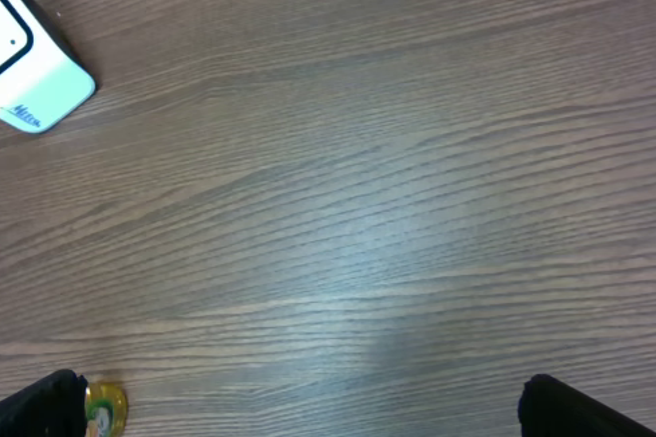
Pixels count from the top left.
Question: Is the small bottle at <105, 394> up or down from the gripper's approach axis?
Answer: Down

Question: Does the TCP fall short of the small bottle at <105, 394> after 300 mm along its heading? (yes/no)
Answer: No

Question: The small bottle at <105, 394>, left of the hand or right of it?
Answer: Left

